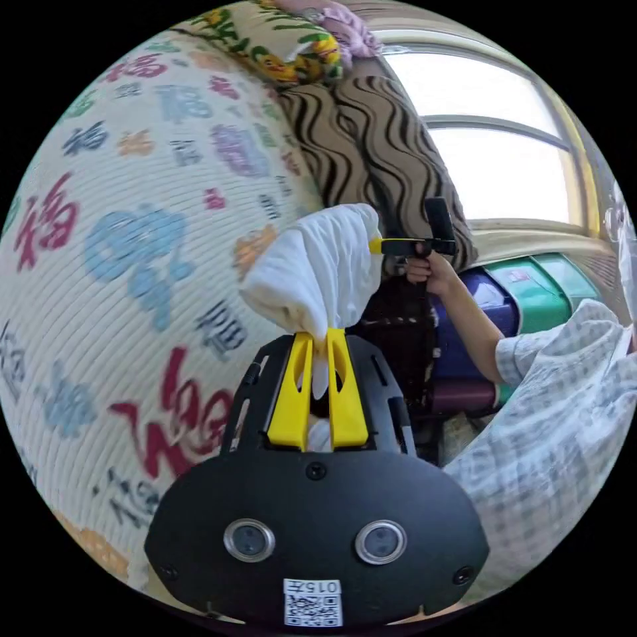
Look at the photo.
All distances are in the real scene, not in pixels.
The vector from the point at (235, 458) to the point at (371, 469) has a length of 43 millimeters.
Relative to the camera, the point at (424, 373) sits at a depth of 605 millimeters.
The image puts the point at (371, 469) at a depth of 45 millimeters.
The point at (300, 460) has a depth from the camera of 48 millimeters.
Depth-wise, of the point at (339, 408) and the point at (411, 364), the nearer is the point at (339, 408).
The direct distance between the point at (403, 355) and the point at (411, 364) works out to 49 millimeters.
